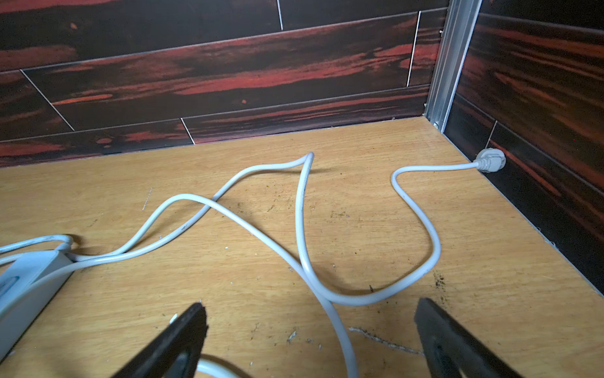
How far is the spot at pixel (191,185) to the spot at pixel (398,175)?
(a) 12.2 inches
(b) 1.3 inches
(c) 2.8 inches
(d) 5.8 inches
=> a
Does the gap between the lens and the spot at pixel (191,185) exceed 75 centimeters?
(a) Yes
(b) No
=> b
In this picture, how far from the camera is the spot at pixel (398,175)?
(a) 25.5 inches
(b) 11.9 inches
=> b
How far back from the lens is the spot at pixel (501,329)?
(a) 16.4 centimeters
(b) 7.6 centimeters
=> a
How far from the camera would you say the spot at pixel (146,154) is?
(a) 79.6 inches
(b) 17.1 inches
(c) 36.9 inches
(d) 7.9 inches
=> b
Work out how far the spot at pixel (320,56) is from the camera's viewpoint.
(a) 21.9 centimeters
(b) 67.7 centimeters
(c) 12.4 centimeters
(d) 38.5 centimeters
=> d
